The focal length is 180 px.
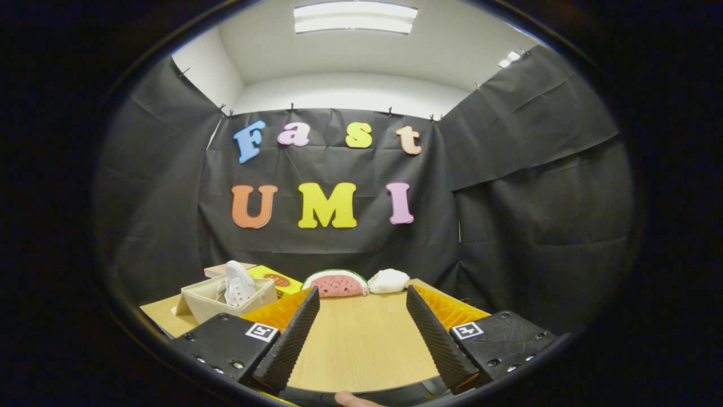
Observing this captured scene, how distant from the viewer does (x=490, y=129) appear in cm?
77.0

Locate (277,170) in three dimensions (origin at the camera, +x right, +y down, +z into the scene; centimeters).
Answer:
(-60.0, -27.6, 109.4)

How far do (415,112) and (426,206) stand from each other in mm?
1023

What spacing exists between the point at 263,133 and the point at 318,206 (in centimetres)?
83.0

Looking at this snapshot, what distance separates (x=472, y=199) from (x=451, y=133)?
601 millimetres

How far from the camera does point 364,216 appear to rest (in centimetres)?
110.3

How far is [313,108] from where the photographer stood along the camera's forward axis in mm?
1225

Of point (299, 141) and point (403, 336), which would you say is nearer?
point (403, 336)

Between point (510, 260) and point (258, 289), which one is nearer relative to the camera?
point (258, 289)

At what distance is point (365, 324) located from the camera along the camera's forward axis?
1.449 feet

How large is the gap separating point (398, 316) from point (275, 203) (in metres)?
0.986

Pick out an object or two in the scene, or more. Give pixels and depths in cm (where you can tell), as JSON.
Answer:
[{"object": "yellow box", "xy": [275, 278]}, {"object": "white shoe", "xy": [238, 284], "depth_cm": 33.2}, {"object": "beige storage box", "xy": [199, 304]}, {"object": "wooden table", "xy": [361, 339], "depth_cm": 34.3}, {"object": "watermelon-slice toy", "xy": [336, 284], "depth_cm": 68.6}]

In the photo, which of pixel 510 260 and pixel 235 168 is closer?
pixel 510 260

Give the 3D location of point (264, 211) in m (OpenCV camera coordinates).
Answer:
(-0.644, 0.030, 1.021)

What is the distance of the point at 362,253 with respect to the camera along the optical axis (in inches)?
41.07

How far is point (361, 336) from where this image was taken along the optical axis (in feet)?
1.189

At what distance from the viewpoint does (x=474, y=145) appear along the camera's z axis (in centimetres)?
91.8

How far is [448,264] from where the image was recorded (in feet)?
3.337
